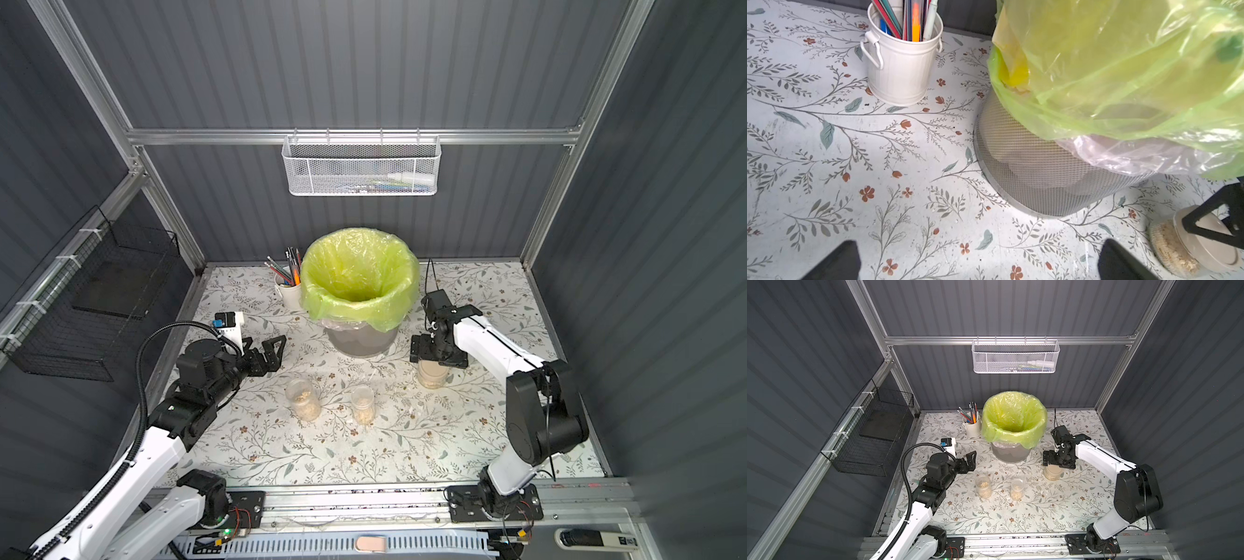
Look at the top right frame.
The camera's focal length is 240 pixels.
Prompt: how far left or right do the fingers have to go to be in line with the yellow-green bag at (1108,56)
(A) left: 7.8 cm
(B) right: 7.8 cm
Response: B

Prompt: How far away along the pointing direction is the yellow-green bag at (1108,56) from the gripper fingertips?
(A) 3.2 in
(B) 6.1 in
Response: A

